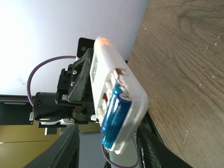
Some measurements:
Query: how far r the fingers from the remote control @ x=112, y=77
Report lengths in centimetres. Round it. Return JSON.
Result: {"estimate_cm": 4}
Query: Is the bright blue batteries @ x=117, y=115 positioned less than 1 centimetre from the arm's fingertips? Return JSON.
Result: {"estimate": false}
